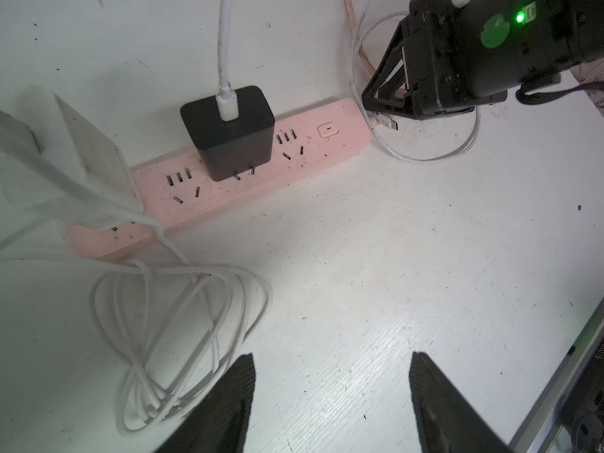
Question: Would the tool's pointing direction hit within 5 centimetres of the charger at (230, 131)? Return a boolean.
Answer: False

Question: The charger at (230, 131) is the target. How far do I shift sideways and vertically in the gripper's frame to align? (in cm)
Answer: You'd move 6.0 centimetres to the left and 6.6 centimetres up.

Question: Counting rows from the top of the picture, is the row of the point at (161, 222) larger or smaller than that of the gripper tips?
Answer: The row number is smaller for the point at (161, 222).

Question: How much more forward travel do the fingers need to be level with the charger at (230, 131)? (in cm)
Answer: Estimated 9.2 centimetres.

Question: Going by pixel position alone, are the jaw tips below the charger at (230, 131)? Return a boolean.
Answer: True.

